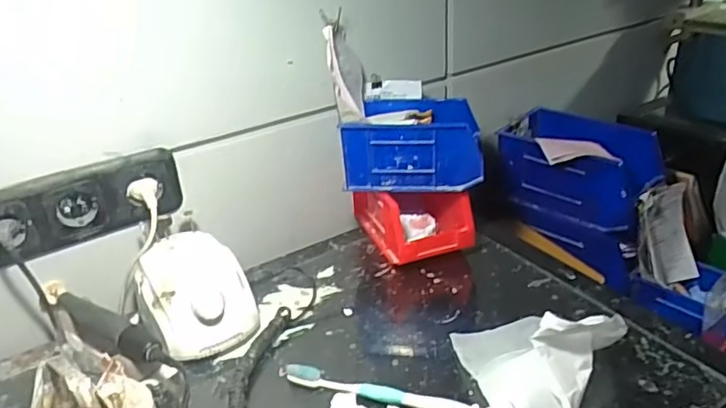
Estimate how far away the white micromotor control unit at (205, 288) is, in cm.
63.5
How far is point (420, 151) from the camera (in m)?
0.677
